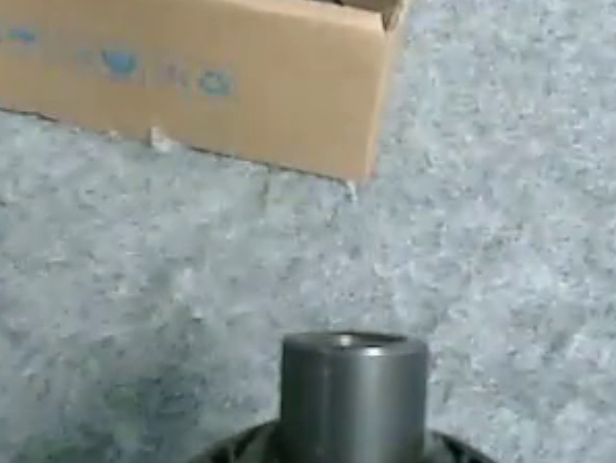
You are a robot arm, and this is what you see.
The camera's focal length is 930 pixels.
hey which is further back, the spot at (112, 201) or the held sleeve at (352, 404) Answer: The spot at (112, 201)
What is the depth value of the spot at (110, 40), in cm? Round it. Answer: 21 centimeters
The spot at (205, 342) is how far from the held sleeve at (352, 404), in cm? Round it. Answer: 9 centimeters
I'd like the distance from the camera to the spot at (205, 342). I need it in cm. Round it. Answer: 20 centimeters
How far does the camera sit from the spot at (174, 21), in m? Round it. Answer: 0.21 meters
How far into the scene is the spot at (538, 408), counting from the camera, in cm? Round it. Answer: 20 centimeters
